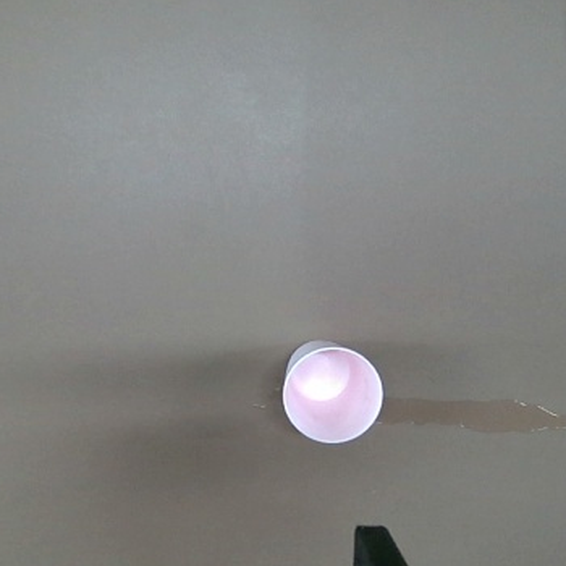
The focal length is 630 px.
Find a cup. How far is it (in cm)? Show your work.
Location: (330, 388)
Edges: (314, 438), (347, 350)
Apparent size = sqrt((347 - 314)^2 + (438 - 350)^2) = 94 px
Actual size ≈ 8.4 cm
Distance from the camera = focal length * actual size / apparent size = 630 * 8.4 / 94 = 56.3 cm
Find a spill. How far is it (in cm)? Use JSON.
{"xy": [503, 416], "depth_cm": 56.6}
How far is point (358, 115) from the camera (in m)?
0.536
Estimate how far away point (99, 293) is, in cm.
56.4
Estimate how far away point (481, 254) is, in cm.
54.8
